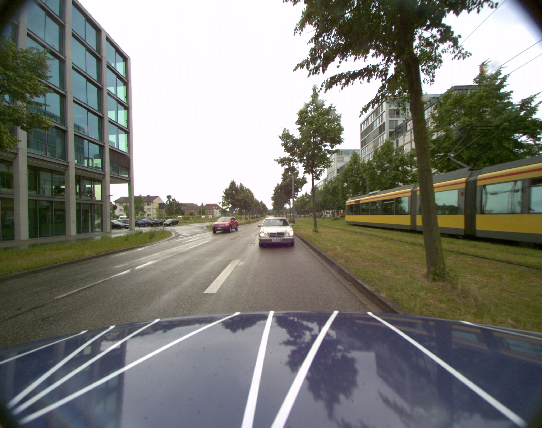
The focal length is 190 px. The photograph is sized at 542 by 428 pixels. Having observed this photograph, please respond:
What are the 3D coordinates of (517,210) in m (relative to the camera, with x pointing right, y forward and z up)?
(9.08, 7.05, 0.19)

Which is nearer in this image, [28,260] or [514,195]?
[514,195]

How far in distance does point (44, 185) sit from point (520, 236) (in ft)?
112

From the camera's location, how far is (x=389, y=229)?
1626 centimetres

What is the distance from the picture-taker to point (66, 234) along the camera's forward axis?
62.0 feet

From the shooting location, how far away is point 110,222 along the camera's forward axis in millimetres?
23309

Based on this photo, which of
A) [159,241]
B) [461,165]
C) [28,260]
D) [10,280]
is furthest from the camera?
[461,165]

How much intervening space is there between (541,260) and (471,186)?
398 centimetres

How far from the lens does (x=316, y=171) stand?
1396 cm

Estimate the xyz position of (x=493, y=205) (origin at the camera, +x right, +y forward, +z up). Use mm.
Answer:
(8956, 7704, 412)

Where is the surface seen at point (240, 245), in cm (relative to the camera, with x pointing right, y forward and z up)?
(-180, 1093, -167)

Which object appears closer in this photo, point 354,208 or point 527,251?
point 527,251

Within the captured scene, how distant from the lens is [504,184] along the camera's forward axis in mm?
7347

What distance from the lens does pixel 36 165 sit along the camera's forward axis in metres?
17.0

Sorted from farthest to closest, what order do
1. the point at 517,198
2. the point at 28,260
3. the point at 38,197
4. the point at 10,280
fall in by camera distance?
the point at 38,197 > the point at 28,260 > the point at 517,198 > the point at 10,280

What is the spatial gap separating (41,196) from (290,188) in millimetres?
28174

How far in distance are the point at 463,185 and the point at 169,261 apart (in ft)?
43.9

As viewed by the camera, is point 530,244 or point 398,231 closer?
point 530,244

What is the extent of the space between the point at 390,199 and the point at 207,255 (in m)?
13.7

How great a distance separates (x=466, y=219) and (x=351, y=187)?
27.7 meters

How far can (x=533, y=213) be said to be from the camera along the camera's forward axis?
21.4 ft

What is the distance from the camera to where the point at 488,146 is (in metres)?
12.2

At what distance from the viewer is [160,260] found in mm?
7671
